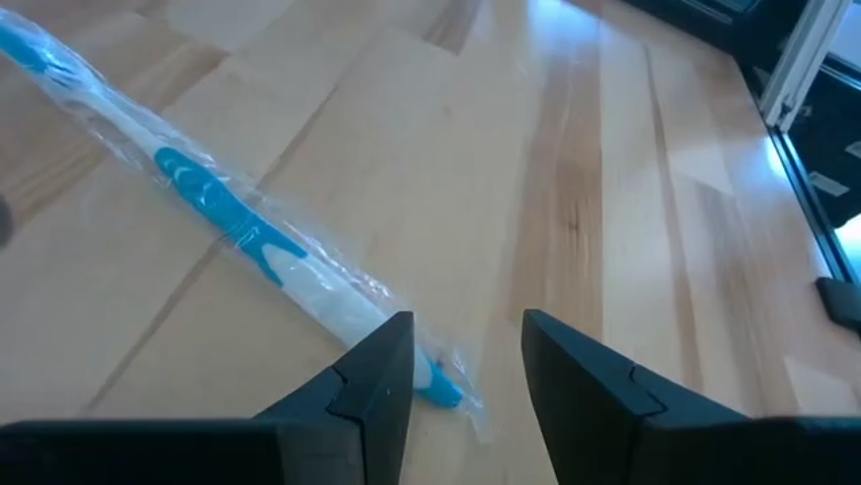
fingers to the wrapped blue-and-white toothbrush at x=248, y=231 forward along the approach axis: 26 millimeters.
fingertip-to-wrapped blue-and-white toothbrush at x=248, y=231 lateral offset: Left 65 millimeters.
